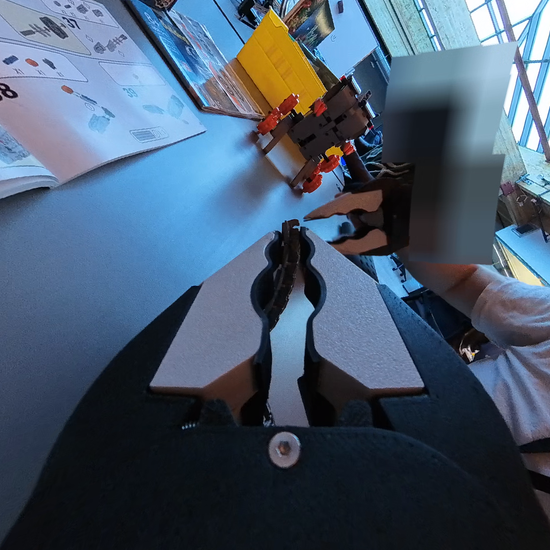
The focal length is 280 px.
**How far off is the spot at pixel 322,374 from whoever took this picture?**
I'd say 72 mm.

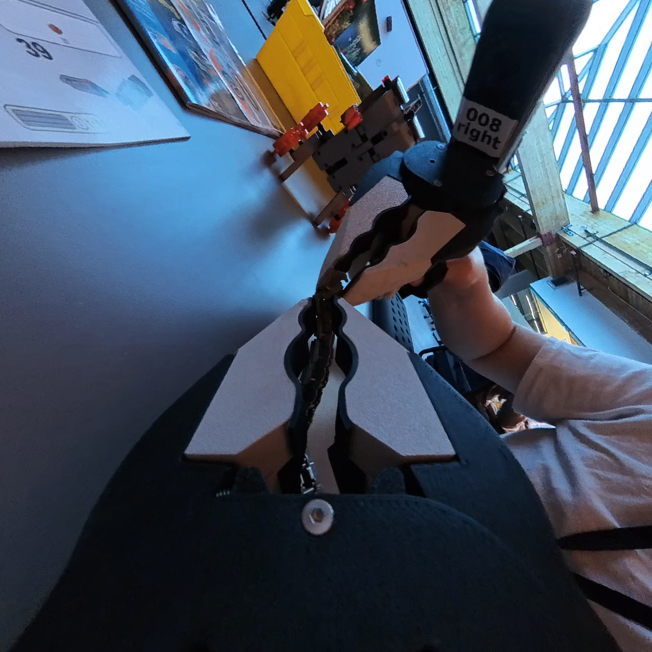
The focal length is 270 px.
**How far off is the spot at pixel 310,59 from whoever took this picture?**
I'd say 420 mm.

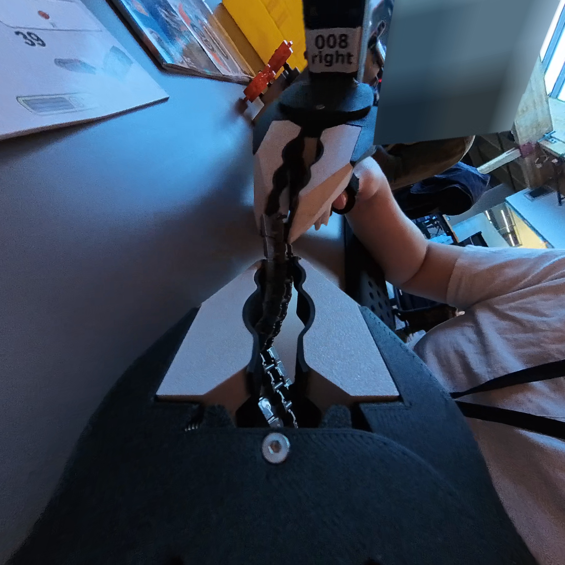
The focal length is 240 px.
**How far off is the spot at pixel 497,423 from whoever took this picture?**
I'd say 268 mm.

